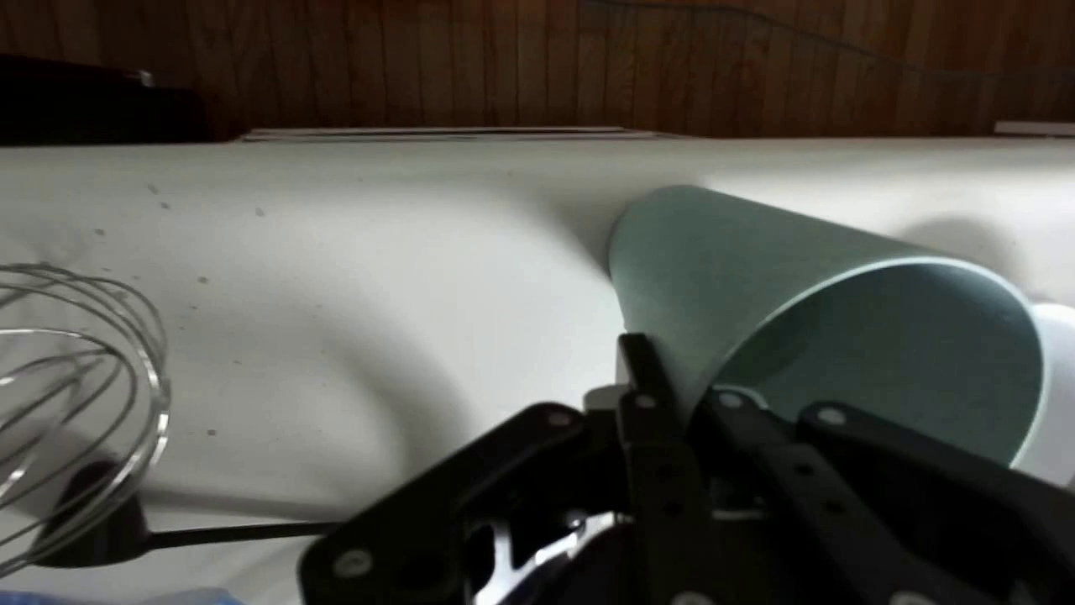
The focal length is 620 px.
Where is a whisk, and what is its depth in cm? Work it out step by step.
Pixel: (84, 341)
Opposite edges: (85, 276), (85, 531)
Size in pixels = 531 - 276 = 255 px
True size: about 8.2 cm
Distance from the camera = focal length * true size / size in pixels = 620 * 8.2 / 255 = 19.9 cm
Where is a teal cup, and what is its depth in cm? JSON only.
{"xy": [815, 330], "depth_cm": 20.9}
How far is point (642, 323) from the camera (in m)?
0.180
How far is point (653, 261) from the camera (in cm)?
19.6
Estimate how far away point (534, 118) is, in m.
1.167
